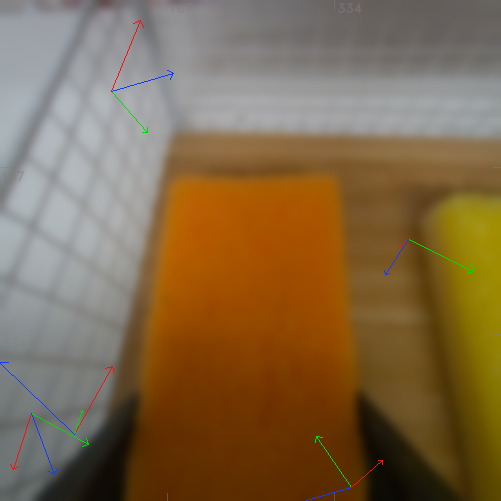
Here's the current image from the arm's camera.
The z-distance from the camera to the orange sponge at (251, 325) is 9 cm.
